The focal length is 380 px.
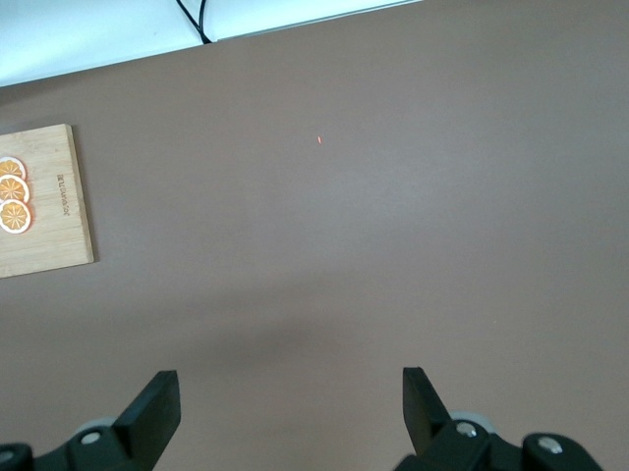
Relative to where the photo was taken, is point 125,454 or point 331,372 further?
point 331,372

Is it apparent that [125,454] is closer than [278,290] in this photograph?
Yes

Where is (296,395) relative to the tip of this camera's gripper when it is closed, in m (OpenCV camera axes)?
(-0.024, 0.209, 0.475)

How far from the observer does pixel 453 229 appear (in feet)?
2.026

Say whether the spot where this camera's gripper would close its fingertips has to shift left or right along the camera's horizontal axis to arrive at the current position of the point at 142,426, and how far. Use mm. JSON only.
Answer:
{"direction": "left", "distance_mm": 44}

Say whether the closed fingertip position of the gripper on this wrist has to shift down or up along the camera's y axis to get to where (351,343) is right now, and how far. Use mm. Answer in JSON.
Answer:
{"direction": "down", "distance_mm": 118}

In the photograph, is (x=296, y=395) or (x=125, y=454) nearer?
(x=125, y=454)

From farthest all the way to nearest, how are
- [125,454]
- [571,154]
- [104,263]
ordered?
[104,263], [571,154], [125,454]

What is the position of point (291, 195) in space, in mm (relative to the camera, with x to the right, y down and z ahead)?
(-42, -68, 630)

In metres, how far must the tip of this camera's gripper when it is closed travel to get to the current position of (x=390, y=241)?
0.481

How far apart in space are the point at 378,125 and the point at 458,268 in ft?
0.878

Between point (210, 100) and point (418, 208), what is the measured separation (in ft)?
1.273

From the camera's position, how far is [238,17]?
62.8cm

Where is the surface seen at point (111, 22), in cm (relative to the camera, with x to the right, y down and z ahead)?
(-34.9, -36.6, 63.9)

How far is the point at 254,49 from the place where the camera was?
2.059 feet

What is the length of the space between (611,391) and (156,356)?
755mm

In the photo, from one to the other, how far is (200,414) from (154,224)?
0.336m

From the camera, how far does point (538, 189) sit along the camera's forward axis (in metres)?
0.608

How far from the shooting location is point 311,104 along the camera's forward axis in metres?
0.625

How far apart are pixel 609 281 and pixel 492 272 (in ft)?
0.610

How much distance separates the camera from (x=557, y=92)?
1.976ft

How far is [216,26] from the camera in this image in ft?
2.068

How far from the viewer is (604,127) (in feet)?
1.968

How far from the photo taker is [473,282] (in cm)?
61.8

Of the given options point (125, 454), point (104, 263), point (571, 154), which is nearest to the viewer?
point (125, 454)

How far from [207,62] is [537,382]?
0.759m

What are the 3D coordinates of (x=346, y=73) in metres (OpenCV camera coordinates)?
(0.048, -0.269, 0.620)
